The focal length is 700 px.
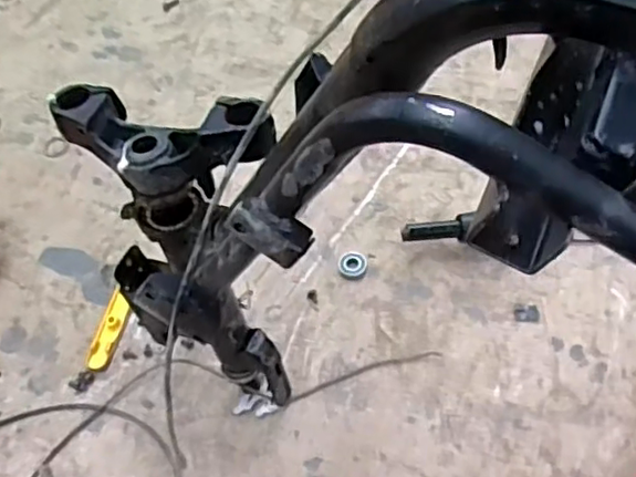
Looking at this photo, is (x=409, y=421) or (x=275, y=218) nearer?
(x=275, y=218)

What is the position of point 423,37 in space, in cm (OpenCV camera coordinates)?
(4.8, -9.1, 31.9)

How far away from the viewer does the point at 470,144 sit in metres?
0.240

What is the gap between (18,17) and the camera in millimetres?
1111

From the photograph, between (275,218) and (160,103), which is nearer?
(275,218)

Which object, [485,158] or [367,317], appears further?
[367,317]

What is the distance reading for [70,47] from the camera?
108.0cm

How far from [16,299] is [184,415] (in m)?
0.261

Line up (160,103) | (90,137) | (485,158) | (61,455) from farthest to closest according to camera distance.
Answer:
(160,103), (61,455), (90,137), (485,158)

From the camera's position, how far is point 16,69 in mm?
1052

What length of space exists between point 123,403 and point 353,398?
0.252 meters

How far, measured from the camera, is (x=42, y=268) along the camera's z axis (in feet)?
2.870

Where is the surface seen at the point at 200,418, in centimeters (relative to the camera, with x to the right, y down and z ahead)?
(-12.7, 19.6, 76.3)

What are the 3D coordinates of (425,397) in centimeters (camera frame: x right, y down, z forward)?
(11.8, 17.6, 76.5)

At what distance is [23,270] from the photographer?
872mm

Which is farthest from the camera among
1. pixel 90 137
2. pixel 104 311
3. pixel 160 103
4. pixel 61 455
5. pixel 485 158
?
pixel 160 103

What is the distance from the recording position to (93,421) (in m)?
0.766

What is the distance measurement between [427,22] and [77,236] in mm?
695

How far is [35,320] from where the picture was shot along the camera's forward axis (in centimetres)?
83.5

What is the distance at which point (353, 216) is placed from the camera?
2.969 feet

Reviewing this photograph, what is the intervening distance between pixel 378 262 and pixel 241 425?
257 millimetres

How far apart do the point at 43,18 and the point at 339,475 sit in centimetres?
82.6

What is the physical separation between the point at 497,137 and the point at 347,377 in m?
0.580
